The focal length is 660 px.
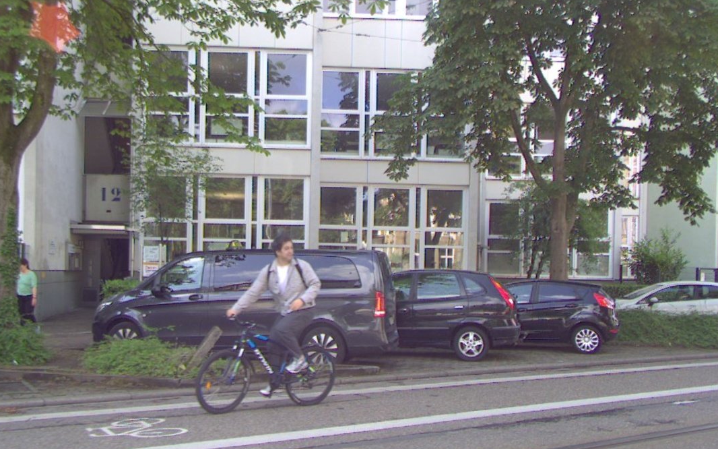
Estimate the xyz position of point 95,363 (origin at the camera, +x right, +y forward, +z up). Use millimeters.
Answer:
(-3609, 8599, -1811)

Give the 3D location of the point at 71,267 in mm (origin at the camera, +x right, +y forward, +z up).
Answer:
(-8760, 19218, -1224)

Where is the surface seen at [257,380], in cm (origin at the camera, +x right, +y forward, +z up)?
(-112, 715, -165)

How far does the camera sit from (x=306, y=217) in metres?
20.5

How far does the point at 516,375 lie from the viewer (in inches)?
398

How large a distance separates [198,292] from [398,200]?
17.4 metres

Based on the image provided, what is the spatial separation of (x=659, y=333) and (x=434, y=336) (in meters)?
6.64

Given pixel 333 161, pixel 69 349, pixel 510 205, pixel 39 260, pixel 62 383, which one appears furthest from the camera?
pixel 510 205

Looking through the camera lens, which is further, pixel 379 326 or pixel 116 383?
pixel 379 326

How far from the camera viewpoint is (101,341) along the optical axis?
9.23 m

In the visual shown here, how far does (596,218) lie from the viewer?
965 inches

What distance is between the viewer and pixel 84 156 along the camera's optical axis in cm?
2350

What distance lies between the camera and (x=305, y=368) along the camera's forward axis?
745cm

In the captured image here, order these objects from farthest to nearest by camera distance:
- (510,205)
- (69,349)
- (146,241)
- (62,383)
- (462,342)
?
(510,205) > (146,241) > (462,342) > (69,349) > (62,383)

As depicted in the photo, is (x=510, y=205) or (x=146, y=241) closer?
(x=146, y=241)

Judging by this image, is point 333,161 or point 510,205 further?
point 510,205

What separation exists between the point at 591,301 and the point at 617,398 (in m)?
5.97

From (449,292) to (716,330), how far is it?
7.52 metres

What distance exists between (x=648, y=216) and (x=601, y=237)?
10653 mm

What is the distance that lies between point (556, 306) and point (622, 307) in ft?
11.4

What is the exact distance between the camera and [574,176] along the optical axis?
17415mm

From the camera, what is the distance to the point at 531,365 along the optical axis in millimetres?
11472

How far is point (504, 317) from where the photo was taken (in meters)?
12.1
